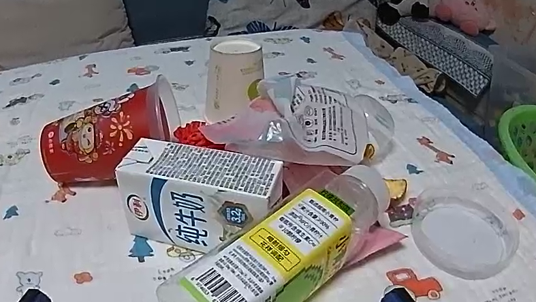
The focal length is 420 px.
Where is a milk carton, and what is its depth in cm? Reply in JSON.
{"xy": [188, 197], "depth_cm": 27.0}
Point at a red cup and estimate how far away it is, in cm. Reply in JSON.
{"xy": [86, 145], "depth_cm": 33.1}
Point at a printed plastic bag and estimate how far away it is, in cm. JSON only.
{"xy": [294, 121], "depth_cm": 28.7}
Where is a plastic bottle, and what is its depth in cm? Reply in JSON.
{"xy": [245, 286], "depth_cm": 20.4}
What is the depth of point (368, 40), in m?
1.219
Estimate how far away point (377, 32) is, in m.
1.381
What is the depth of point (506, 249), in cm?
27.7
